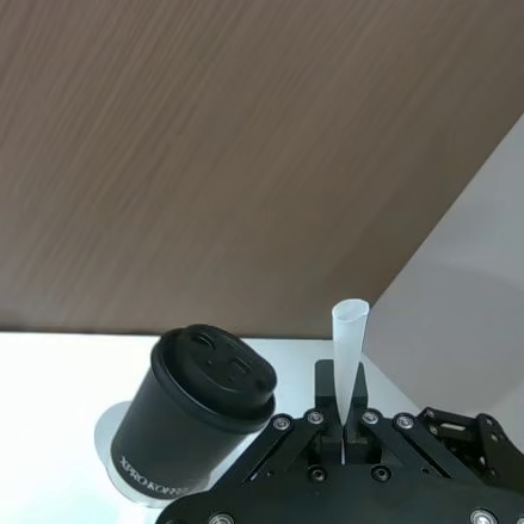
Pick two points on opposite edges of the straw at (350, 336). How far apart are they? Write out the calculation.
True size ≈ 3.5 cm
Endpoints: (350, 299), (350, 400)
Apparent size = 400 - 299 = 101 px
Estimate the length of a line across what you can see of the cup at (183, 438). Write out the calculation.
True size ≈ 11.6 cm
Endpoints: (153, 499), (235, 337)
Apparent size = sqrt((235 - 153)^2 + (499 - 337)^2) = 182 px
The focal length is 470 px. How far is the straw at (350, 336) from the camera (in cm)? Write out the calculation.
Depth = focal length * true size / apparent size = 470 * 3.5 / 101 = 16.3 cm
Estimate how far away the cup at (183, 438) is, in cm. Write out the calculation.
Depth = focal length * true size / apparent size = 470 * 11.6 / 182 = 30.0 cm
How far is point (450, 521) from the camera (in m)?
0.11
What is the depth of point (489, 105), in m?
0.67
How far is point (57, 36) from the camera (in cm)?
25.7
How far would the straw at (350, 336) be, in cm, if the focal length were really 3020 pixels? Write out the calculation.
Depth = focal length * true size / apparent size = 3020 * 3.5 / 101 = 104.7 cm
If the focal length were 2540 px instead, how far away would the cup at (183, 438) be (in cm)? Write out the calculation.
Depth = focal length * true size / apparent size = 2540 * 11.6 / 182 = 161.9 cm
